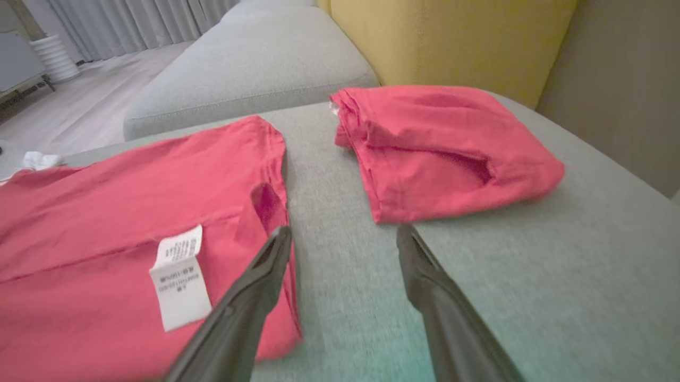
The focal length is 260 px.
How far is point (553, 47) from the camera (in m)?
0.447
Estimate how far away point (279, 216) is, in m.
0.179
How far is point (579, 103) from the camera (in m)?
0.459
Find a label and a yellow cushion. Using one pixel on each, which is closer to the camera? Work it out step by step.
Label: at (177, 276), depth: about 14.0 cm
Yellow cushion: at (451, 37), depth: about 41.8 cm
Depths: 14.0 < 41.8
Answer: label
